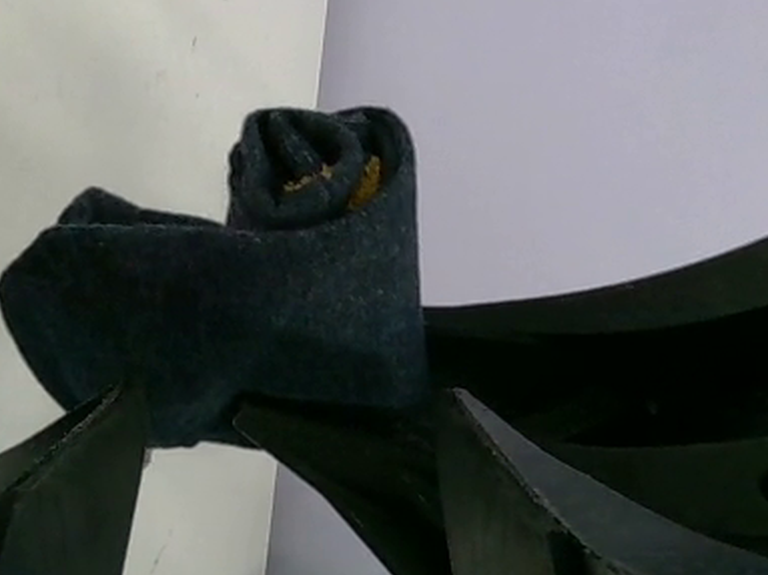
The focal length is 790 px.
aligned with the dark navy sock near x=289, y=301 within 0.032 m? yes
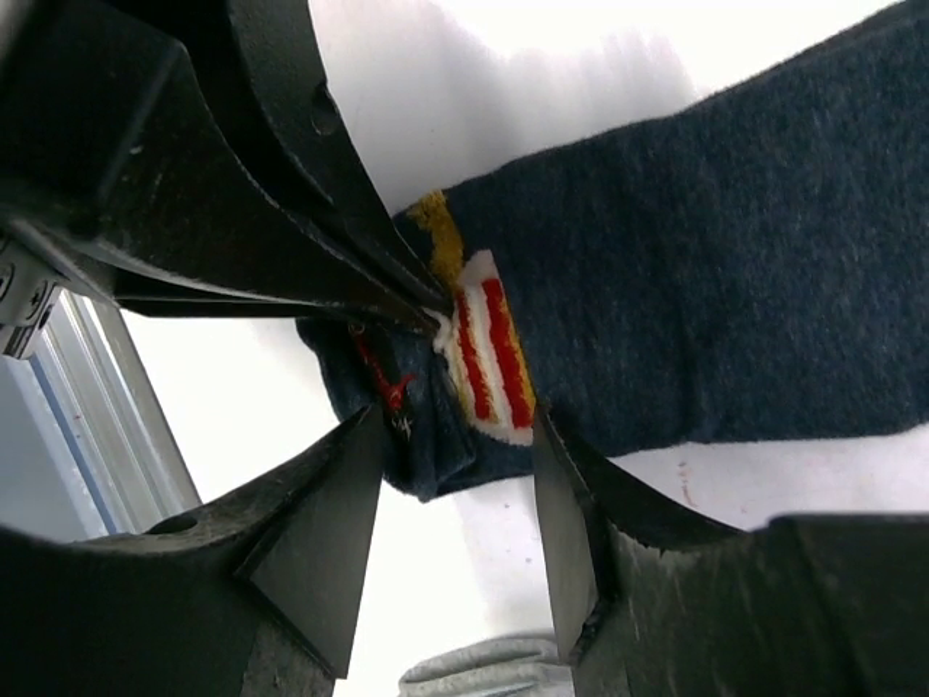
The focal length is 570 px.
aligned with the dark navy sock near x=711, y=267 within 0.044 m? no
